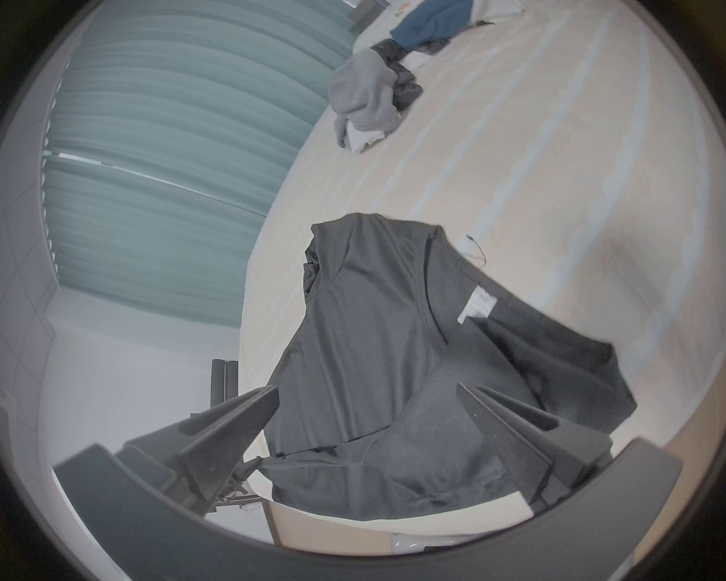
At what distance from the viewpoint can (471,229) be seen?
15.9 cm

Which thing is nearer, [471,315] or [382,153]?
[471,315]

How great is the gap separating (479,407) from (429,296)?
0.12 m

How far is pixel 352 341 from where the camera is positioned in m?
0.24

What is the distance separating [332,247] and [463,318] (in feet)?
0.78

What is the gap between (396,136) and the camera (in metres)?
0.27

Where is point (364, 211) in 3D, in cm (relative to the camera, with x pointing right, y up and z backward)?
(0.3, 12.3, -28.9)

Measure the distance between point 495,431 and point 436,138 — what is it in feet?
0.97

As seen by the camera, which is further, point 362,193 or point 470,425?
point 362,193

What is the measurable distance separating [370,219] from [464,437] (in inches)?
9.89

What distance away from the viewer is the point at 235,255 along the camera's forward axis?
1.64 m

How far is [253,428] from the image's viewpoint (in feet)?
0.22

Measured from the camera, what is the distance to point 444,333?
15.7cm

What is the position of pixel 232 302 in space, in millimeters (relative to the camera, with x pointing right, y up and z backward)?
(-1546, -134, -2070)

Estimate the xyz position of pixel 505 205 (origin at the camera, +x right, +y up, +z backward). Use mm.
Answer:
(122, 73, -136)

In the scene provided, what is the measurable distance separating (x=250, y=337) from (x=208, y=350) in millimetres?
1839

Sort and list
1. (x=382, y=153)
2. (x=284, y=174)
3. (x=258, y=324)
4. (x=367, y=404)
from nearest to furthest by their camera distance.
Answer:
(x=367, y=404) < (x=382, y=153) < (x=258, y=324) < (x=284, y=174)

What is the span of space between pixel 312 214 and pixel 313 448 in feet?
1.62

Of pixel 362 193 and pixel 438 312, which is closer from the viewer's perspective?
pixel 438 312

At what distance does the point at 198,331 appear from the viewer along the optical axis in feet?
6.33

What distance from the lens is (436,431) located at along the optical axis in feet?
0.42

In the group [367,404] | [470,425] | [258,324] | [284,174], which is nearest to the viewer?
[470,425]

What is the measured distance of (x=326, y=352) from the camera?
274mm
